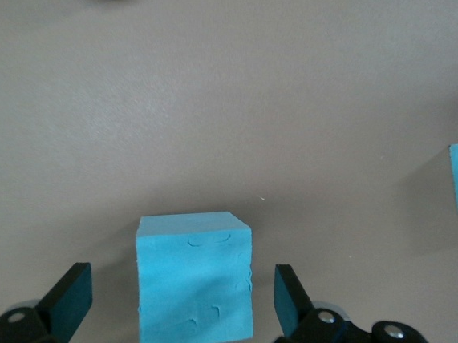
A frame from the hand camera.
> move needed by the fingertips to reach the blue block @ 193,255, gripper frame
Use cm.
right by 0.5, then up by 1.3, then back by 0.8
